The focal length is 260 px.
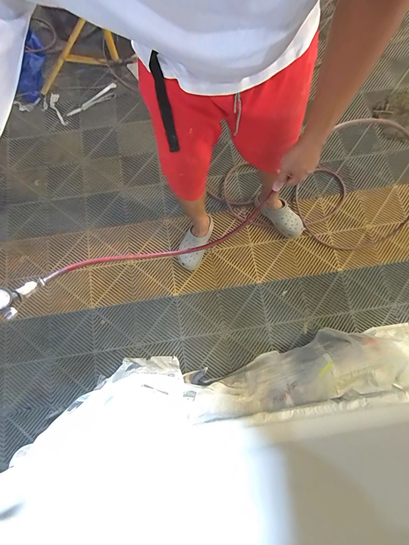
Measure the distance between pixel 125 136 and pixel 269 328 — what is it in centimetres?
125.1

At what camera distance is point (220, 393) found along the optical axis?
100.3cm

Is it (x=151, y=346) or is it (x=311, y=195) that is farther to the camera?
(x=311, y=195)

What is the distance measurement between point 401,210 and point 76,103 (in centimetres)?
179.7

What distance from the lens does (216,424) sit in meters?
0.774

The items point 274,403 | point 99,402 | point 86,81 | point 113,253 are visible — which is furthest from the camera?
point 86,81

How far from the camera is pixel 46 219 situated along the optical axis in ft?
4.392

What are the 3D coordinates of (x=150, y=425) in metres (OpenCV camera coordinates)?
(-0.160, 0.454, 0.783)

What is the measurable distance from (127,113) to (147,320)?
1.127m

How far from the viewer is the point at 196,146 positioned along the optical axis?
709 mm

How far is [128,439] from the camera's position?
29.54 inches

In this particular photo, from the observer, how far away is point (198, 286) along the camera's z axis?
125.9 cm

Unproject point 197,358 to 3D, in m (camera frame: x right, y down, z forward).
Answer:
(-0.030, 0.385, 1.178)

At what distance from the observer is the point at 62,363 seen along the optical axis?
1.172 m

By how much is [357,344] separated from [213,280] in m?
0.639

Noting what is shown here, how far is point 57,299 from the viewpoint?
124.5 cm

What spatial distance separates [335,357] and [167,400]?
0.620 meters

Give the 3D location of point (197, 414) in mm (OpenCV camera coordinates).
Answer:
(-24, 479, 887)

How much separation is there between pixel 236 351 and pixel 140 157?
3.610 ft

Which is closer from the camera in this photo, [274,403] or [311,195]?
[274,403]

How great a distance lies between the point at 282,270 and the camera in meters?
1.266

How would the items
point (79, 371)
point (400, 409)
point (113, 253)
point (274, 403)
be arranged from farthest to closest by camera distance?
point (113, 253)
point (79, 371)
point (274, 403)
point (400, 409)

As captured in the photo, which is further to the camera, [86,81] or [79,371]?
[86,81]
